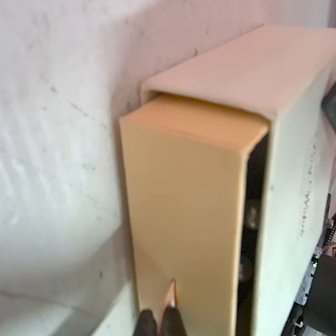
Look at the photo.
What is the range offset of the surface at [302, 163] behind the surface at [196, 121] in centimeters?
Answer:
2.8
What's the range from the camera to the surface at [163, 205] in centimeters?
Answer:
9.0
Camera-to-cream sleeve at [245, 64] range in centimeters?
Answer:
10.3
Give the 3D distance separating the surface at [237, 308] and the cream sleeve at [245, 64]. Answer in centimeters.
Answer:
6.6
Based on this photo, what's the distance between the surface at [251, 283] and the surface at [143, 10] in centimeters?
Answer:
7.4
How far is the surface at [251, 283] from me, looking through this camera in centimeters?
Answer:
10.3
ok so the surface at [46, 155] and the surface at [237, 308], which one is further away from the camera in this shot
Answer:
surface at [237, 308]
